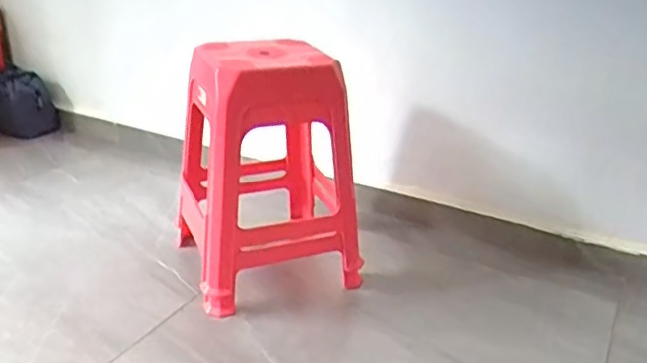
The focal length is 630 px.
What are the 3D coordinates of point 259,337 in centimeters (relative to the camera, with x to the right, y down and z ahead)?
(-12.9, 31.5, 127.3)

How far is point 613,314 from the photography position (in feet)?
4.801

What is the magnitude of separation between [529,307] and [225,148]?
77.5cm

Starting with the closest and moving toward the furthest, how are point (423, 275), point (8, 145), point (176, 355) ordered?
point (176, 355)
point (423, 275)
point (8, 145)

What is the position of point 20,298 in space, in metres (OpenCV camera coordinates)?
(-0.677, 0.260, 1.409)

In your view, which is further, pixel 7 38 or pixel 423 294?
pixel 7 38

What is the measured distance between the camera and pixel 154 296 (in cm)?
139.8

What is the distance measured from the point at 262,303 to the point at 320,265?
19.2cm

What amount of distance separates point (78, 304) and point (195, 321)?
0.872 feet

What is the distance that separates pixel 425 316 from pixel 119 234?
83.6 cm

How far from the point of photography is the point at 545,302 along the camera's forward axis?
1.464 metres

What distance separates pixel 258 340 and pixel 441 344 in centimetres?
36.2

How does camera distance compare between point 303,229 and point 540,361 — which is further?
point 303,229

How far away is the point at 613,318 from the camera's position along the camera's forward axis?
145.3 cm

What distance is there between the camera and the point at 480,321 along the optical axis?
4.380 ft

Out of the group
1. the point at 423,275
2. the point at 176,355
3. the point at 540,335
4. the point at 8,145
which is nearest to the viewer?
the point at 176,355

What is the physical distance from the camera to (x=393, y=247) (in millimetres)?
1645

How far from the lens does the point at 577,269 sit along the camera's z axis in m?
1.514

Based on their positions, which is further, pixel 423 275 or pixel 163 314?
pixel 423 275

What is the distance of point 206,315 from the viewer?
1.341 m

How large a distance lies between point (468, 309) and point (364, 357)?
0.309 meters

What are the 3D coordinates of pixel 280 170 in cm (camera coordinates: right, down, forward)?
(-11.2, -3.0, 164.2)

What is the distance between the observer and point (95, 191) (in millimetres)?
1877
